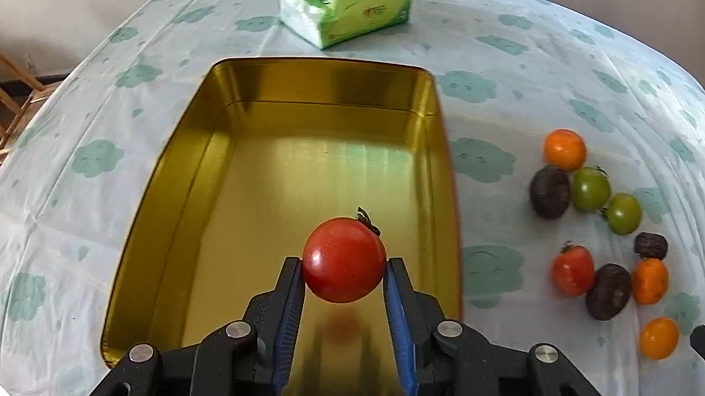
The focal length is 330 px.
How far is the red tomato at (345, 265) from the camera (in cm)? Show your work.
Physical span ≈ 3.0 cm
Edges: (330, 220), (356, 299)
Span in pixels = √((356 - 330)² + (299 - 220)²) = 83 px
Depth = focal length · physical span / span in pixels = 330 · 3.0 / 83 = 11.9 cm
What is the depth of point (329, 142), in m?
0.255
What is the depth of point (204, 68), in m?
0.315
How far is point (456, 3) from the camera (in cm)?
42.4
